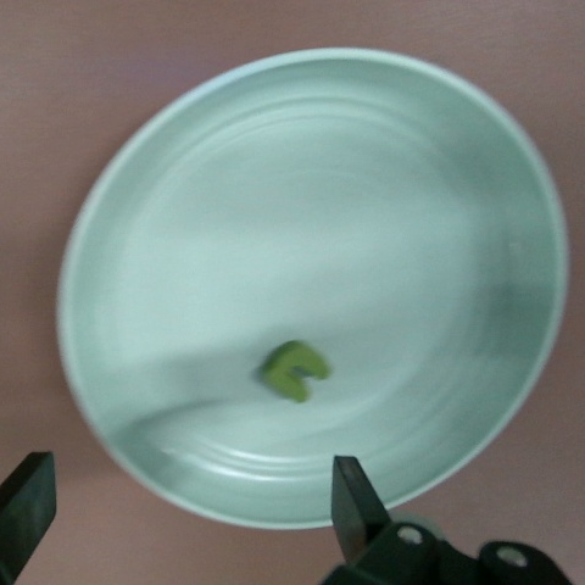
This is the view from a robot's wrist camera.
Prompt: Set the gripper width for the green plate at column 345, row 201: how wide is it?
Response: Just about 196 mm.

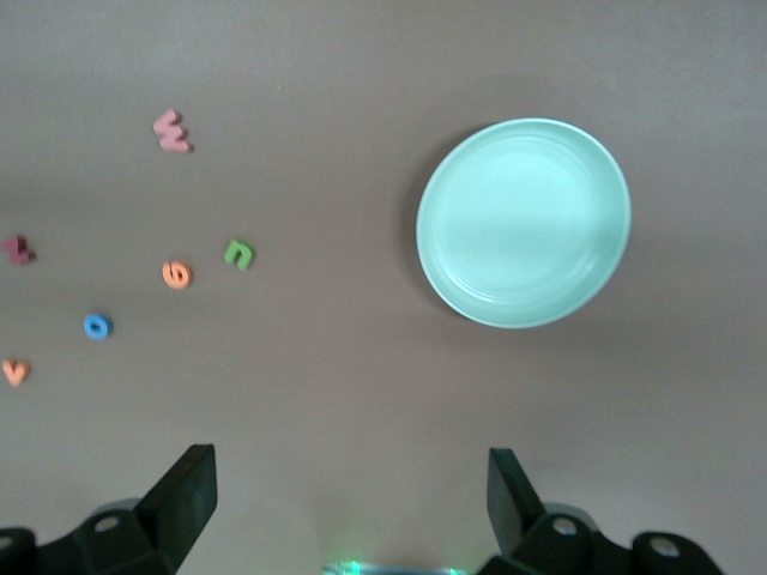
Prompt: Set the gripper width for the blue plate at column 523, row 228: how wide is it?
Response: Just about 198 mm.

